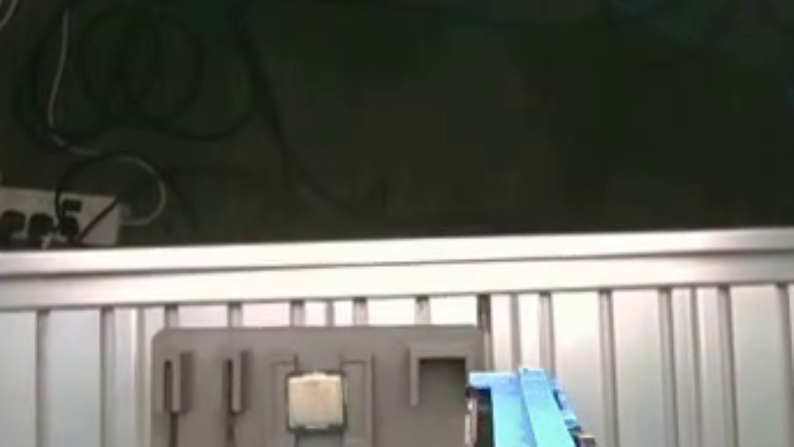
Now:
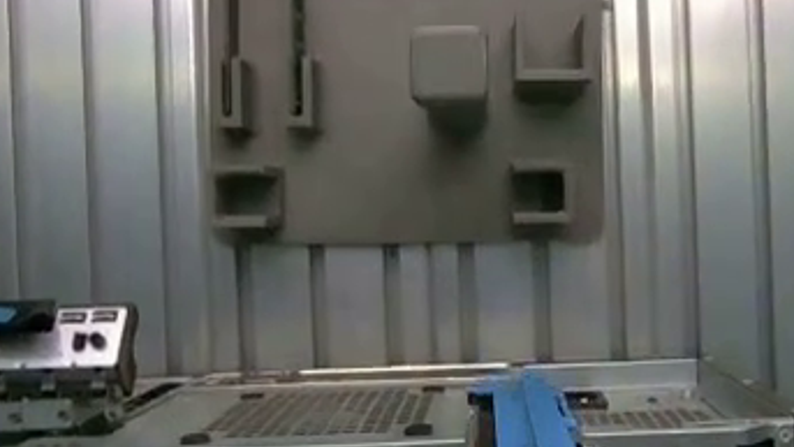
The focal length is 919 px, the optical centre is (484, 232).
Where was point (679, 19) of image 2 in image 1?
out of view
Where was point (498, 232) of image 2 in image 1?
out of view
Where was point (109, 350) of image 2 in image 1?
out of view
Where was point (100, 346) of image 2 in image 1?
out of view
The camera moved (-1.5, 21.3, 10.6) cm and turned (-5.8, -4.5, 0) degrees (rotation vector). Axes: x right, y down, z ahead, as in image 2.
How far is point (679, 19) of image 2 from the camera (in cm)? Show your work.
In image 1: out of view, so can't triangulate
Depth by eye ≈ 49.1 cm
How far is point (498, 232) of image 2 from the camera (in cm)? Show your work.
In image 1: out of view, so can't triangulate
Depth by eye ≈ 48.3 cm
